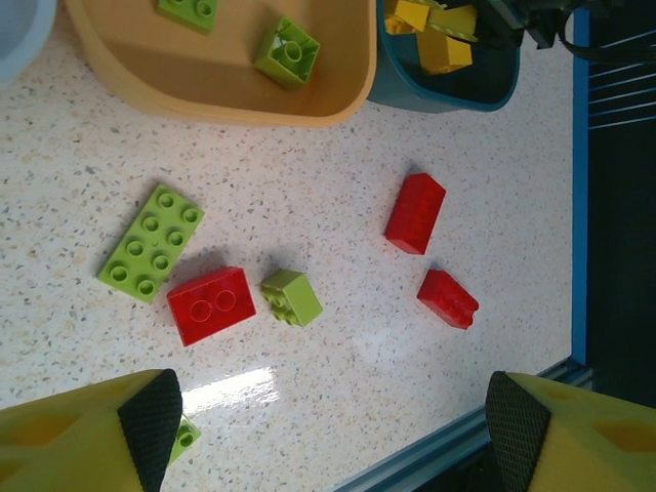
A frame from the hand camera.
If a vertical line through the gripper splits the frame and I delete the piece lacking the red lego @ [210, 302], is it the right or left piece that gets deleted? right
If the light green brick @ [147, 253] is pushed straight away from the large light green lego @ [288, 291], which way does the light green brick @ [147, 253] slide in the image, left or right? left
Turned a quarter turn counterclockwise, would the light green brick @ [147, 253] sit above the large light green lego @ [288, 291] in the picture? no
